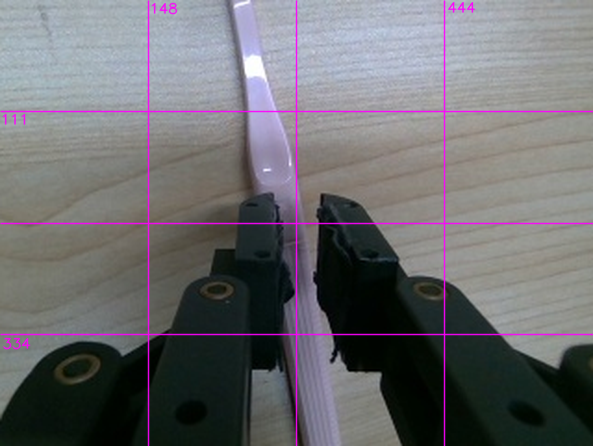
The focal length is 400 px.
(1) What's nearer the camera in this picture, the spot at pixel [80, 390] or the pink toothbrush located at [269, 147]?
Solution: The spot at pixel [80, 390]
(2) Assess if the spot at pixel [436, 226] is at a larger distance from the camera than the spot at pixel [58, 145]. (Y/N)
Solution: Y
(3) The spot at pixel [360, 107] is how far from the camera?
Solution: About 4.7 in
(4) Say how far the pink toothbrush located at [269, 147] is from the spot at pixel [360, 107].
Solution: About 1.2 in
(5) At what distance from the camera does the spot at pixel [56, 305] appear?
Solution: About 4.2 in
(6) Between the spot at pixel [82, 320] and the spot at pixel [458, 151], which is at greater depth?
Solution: The spot at pixel [458, 151]
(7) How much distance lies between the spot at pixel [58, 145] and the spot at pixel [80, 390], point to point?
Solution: About 2.8 in
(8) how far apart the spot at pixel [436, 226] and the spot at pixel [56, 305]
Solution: About 4.6 in
